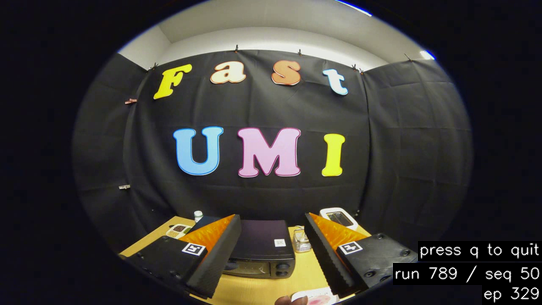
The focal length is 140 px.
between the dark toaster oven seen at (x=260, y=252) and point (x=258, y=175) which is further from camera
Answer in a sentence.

Between the dark toaster oven seen at (x=260, y=252) and point (x=258, y=175), the object deeper in the scene is point (x=258, y=175).

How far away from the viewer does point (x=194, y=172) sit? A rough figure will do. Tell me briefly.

Looking through the camera, point (x=194, y=172) is about 0.74 meters away.

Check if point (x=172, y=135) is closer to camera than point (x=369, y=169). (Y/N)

Y

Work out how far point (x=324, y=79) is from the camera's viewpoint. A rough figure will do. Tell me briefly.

The camera is separated from point (x=324, y=79) by 0.86 meters.

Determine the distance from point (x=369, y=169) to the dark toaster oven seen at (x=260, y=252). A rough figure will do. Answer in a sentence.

Measured in 3D, the distance from point (x=369, y=169) to the dark toaster oven seen at (x=260, y=252) is 1.03 meters.

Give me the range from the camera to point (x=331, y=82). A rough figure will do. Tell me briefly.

The range from the camera to point (x=331, y=82) is 0.88 meters.

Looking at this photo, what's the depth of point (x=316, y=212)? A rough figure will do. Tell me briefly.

From the lens, point (x=316, y=212) is about 0.84 meters away.

